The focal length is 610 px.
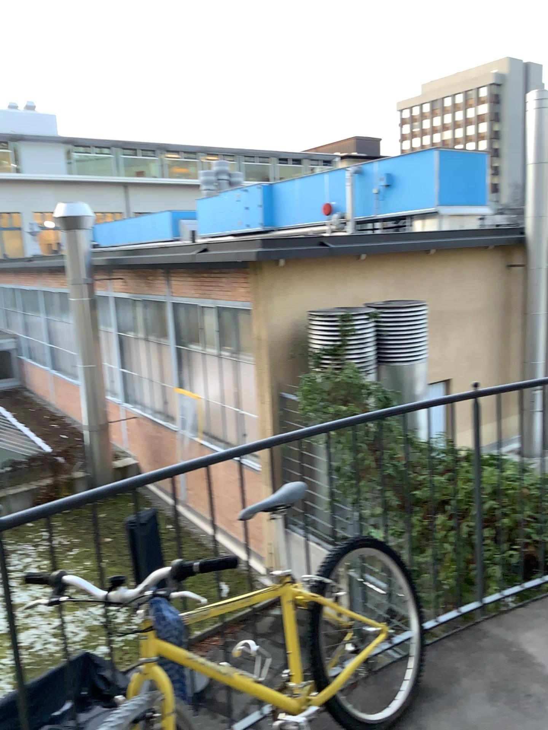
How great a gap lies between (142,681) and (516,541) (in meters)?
1.93

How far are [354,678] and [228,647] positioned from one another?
0.60 m

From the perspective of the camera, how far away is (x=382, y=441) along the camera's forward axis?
7.69ft

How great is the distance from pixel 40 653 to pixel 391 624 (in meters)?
1.23

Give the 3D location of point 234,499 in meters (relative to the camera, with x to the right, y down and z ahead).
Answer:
(-0.13, 0.46, 1.96)

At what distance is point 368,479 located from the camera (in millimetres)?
2320

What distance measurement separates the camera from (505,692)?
220 cm

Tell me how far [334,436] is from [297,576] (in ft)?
1.67

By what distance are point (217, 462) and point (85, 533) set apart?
18.3 inches

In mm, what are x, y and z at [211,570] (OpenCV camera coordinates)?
(-145, 504, 1429)

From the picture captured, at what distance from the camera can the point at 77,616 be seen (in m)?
1.66

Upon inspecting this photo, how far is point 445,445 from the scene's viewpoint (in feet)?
8.23

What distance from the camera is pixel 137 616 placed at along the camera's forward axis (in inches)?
69.1

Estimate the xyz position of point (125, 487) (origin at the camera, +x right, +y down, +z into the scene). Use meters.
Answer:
(-0.43, 0.38, 1.75)

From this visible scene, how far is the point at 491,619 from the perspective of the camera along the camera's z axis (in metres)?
2.63

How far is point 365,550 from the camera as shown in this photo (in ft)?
7.39

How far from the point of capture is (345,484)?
7.42ft
